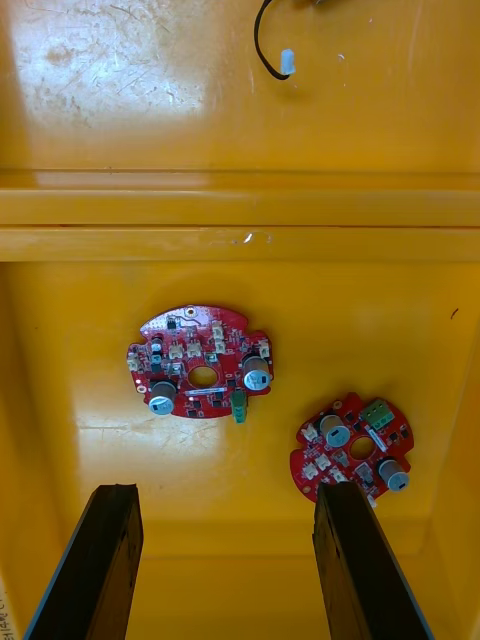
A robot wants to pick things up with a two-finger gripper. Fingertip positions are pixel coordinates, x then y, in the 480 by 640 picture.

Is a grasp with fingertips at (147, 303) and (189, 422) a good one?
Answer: Yes

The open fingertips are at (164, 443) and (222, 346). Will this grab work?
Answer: No

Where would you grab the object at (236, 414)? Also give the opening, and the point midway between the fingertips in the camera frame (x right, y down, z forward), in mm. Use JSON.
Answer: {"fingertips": [[228, 419], [230, 295]], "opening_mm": 90, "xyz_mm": [-1, 33, 254]}

